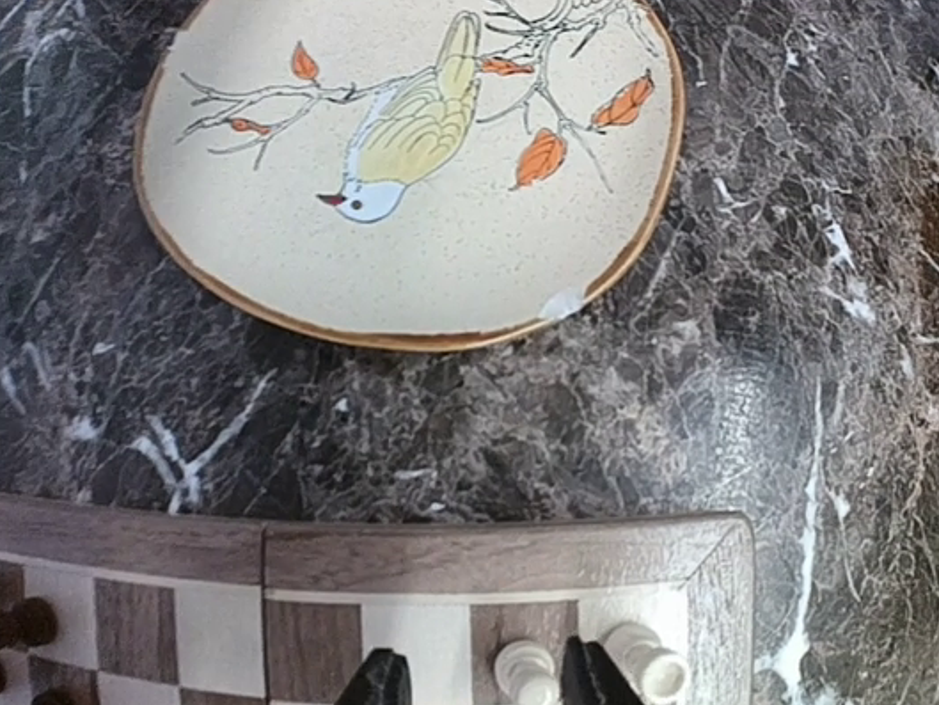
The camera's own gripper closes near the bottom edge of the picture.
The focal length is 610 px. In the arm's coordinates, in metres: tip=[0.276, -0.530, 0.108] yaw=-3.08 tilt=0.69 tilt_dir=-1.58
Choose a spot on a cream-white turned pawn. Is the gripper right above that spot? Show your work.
Cream-white turned pawn: at (526, 679)
Where the gripper would land: (473, 613)
Error right in the picture: about 0.014 m
Error up in the picture: about -0.020 m
Picture right, in the arm's axes = (cos(yaw), sin(yaw)) = (cos(-3.08), sin(-3.08)) = (-0.998, -0.062)
Picture up, in the arm's axes = (-sin(yaw), cos(yaw)) = (0.062, -0.998)
Move = error right * picture right + error up * picture up = 0.014 * (-0.998, -0.062) + (-0.020) * (0.062, -0.998) = (-0.015, 0.019) m
Target = tip + move = (0.276, -0.530) + (-0.015, 0.019) = (0.261, -0.511) m
Length of the move = sqrt((-0.015)^2 + 0.019^2) = 0.024 m
Lined up (within 0.02 m)? 0.024 >= 0.02, so no
